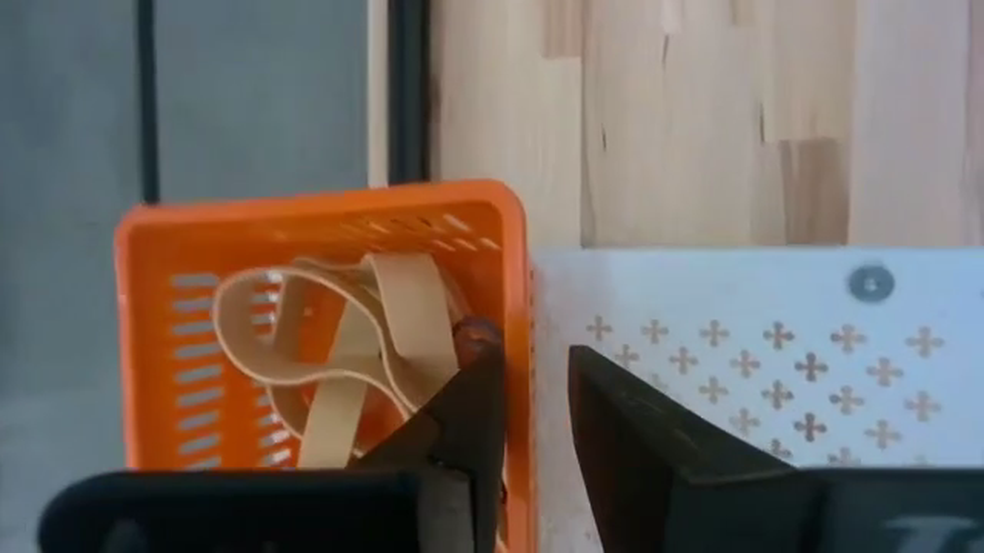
Seen from my wrist camera, is the orange basket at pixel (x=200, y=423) above or below my line, and how far?
(1) 3.8 cm up
(2) 3.8 cm down
Answer:
(2) 3.8 cm down
By how much, and which way, is the orange basket off to the side of the gripper?
(1) 10.1 cm to the right
(2) 10.1 cm to the left
Answer:
(2) 10.1 cm to the left
How far in front of the tool tip does the orange basket sit along the tool axis, ignoring sideways offset?
Answer:
3.2 cm
